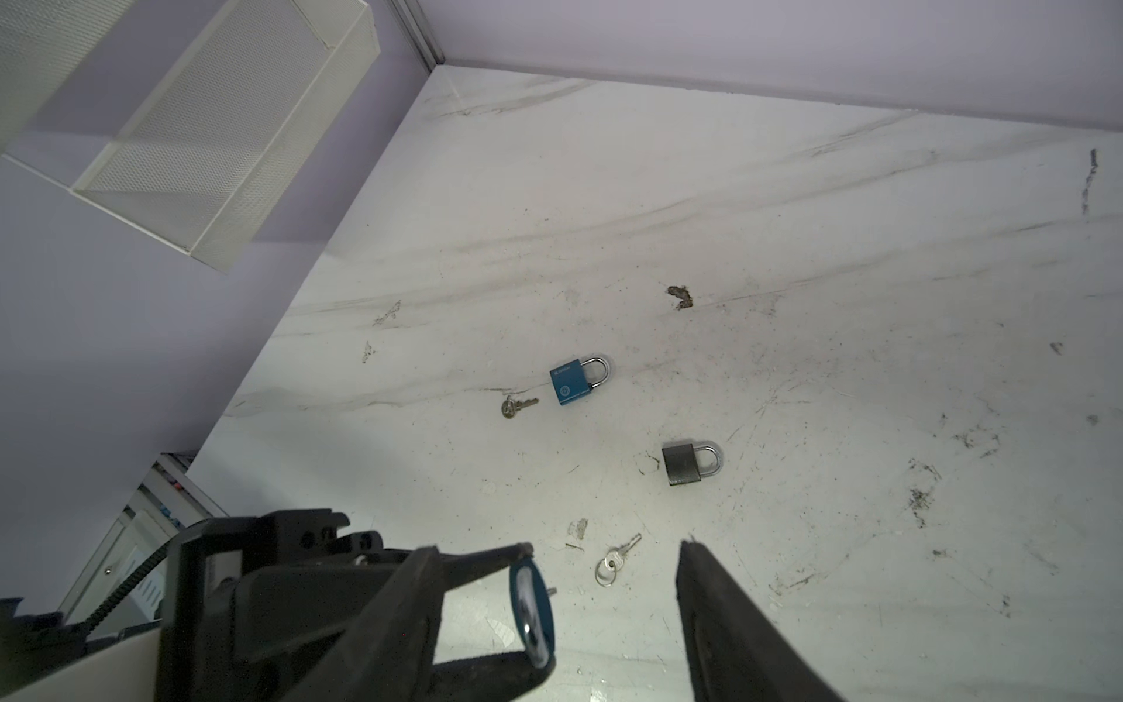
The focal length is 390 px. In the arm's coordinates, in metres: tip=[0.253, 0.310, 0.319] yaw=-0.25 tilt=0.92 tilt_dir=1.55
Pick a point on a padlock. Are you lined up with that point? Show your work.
Padlock: at (680, 457)
Where the gripper would land, going straight down: (645, 534)
Offset right in the image ≈ 0.038 m
Offset up in the image ≈ 0.060 m
Image right, in the arm's axes = (cos(yaw), sin(yaw)) = (cos(-0.25), sin(-0.25)) = (0.969, -0.247)
Image up, in the arm's axes = (-sin(yaw), cos(yaw)) = (0.247, 0.969)
Move = offset right · image right + offset up · image up = 0.038 · (0.969, -0.247) + 0.060 · (0.247, 0.969) = (0.052, 0.049) m
New position = tip + move = (0.253, 0.310) + (0.052, 0.049) = (0.305, 0.359) m
Length of the move = √(0.052² + 0.049²) = 0.071 m
Lined up (within 0.02 m)? 0.071 ≥ 0.02, so no
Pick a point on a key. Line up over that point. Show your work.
Key: at (512, 405)
Where the gripper would land, going straight down: (645, 534)
Offset right in the image ≈ -0.132 m
Offset up in the image ≈ 0.122 m
Image right, in the arm's axes = (cos(yaw), sin(yaw)) = (cos(-0.25), sin(-0.25)) = (0.969, -0.247)
Image up, in the arm's axes = (-sin(yaw), cos(yaw)) = (0.247, 0.969)
Move = offset right · image right + offset up · image up = -0.132 · (0.969, -0.247) + 0.122 · (0.247, 0.969) = (-0.098, 0.151) m
New position = tip + move = (0.253, 0.310) + (-0.098, 0.151) = (0.155, 0.461) m
Length of the move = √((-0.098)² + 0.151²) = 0.180 m
Lined up before moving (within 0.02 m)? 0.180 ≥ 0.02, so no
